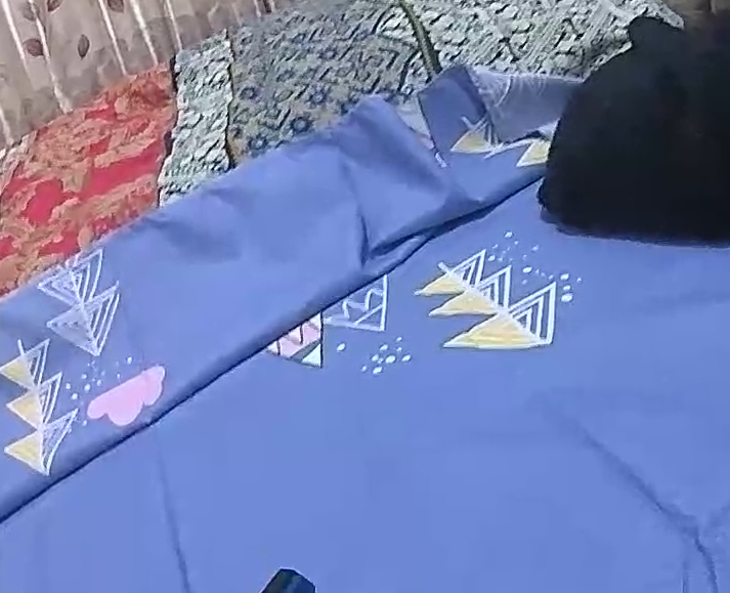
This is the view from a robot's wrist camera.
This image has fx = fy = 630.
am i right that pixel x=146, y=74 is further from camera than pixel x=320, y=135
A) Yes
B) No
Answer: A) Yes
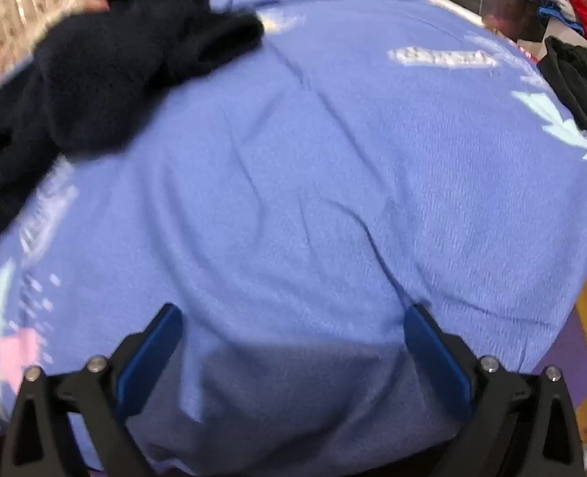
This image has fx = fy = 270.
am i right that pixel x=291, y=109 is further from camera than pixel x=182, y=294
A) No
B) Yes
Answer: B) Yes
